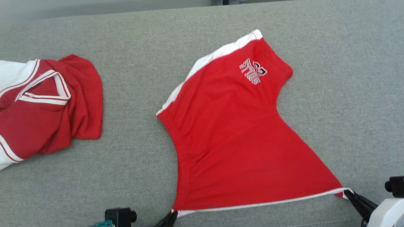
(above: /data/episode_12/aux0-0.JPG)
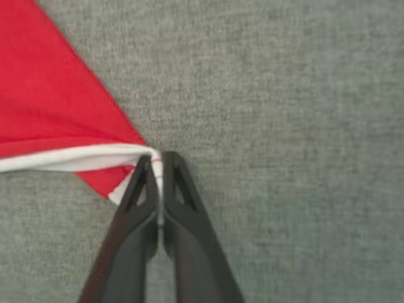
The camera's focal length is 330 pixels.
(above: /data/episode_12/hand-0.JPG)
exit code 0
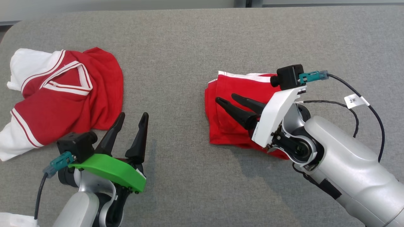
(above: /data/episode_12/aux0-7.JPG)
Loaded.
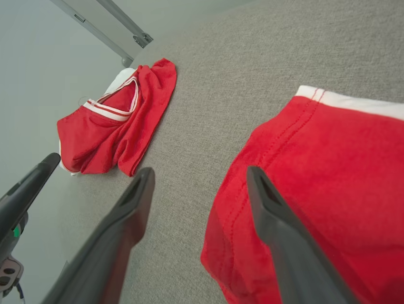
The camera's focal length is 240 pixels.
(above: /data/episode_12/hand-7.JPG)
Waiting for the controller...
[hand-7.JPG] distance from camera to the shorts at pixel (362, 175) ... 0.138 m.
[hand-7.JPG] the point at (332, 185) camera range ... 0.148 m.
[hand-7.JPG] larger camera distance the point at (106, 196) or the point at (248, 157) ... The point at (106, 196).
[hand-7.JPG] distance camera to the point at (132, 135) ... 0.295 m.
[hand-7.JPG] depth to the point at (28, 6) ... 0.627 m.
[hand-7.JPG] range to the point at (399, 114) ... 0.137 m.
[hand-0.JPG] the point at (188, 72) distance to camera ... 0.088 m.
